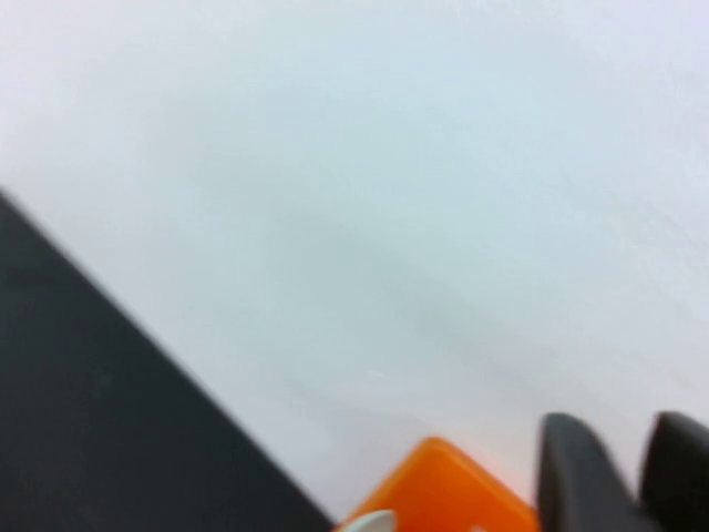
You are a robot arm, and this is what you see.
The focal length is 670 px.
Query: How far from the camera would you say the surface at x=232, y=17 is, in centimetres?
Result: 34.9 cm
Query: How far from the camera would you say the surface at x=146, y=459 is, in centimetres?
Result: 40.3 cm
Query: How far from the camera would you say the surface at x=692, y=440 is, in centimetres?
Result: 10.4 cm
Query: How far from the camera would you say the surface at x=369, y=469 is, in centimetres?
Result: 41.4 cm
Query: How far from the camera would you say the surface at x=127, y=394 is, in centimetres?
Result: 43.3 cm
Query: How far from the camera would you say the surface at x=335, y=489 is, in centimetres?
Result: 42.2 cm
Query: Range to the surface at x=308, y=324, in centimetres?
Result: 40.2 cm
